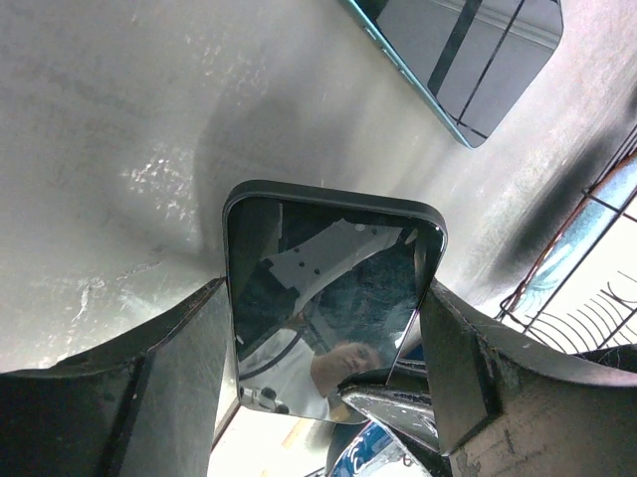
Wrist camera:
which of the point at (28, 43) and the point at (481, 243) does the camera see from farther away The point at (481, 243)
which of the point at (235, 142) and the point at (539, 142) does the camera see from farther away The point at (539, 142)
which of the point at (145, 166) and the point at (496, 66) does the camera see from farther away The point at (496, 66)
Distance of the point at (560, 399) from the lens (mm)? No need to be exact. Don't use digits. Fifty-seven millimetres
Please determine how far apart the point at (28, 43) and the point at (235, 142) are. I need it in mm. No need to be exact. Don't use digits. Fifty-six millimetres
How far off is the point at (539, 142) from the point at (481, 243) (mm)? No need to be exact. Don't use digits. Ninety-one millimetres
